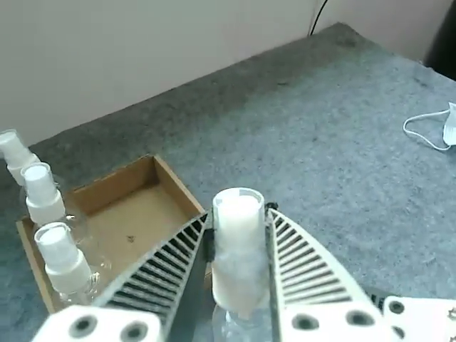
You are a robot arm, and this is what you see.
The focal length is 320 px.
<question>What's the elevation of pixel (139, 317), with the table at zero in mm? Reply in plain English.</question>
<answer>Relative to the table, the height of pixel (139, 317) is 225mm.</answer>
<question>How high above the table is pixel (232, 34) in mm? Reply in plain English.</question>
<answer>Measured up from the table, pixel (232, 34) is at 53mm.</answer>
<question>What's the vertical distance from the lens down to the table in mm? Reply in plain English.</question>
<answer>The lens's height over the table is 305mm.</answer>
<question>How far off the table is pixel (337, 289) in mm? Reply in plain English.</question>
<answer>Relative to the table, the height of pixel (337, 289) is 218mm.</answer>
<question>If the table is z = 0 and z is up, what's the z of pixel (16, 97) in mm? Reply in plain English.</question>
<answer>Pixel (16, 97) is 68mm above the table.</answer>
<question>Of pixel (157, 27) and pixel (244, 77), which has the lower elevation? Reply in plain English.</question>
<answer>The one that's lower is pixel (244, 77).</answer>
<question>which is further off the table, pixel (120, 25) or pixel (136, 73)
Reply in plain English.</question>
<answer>Of pixel (120, 25) and pixel (136, 73), pixel (120, 25) is higher.</answer>
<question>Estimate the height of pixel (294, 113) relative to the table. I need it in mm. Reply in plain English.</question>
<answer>Relative to the table, the height of pixel (294, 113) is 0mm.</answer>
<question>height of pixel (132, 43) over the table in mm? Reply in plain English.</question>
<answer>Pixel (132, 43) is 87mm above the table.</answer>
